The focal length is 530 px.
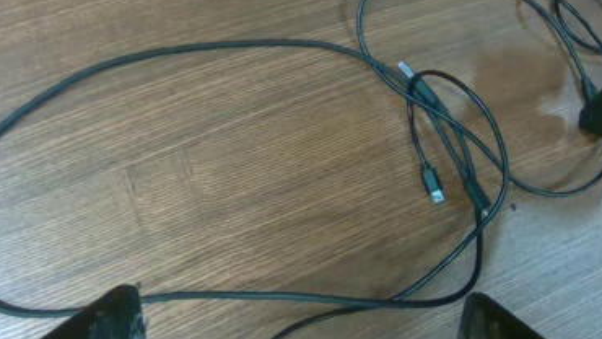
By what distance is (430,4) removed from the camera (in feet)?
1.315

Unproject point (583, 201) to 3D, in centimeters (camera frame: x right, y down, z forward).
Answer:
(21.3, 2.4, 39.6)

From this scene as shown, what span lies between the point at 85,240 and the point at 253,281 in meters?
0.102

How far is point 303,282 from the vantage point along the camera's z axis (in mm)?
337

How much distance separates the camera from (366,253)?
350 mm

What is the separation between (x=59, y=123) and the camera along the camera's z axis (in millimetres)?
322

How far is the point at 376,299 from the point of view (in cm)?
34.6

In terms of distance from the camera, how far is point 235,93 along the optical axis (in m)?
0.351

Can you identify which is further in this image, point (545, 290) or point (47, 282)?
point (545, 290)

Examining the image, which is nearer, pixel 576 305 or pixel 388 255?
pixel 388 255

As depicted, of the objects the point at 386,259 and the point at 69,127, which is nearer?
the point at 69,127

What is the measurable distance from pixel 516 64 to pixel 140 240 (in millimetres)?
306

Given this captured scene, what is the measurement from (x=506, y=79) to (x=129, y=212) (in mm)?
291

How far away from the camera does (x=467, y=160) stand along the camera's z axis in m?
0.379

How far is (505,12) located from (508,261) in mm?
197

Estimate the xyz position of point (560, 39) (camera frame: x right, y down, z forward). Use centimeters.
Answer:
(21.4, -10.6, 42.3)

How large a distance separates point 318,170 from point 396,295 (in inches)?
3.76

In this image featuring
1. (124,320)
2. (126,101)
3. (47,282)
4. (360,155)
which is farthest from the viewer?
(360,155)

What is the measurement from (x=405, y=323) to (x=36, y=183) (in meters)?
0.243

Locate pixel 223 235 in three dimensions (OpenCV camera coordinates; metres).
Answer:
(-0.048, 0.040, 0.332)

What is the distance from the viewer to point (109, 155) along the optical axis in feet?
1.068

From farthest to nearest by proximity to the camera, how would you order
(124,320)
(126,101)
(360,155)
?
(360,155) > (126,101) > (124,320)

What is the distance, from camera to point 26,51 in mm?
326
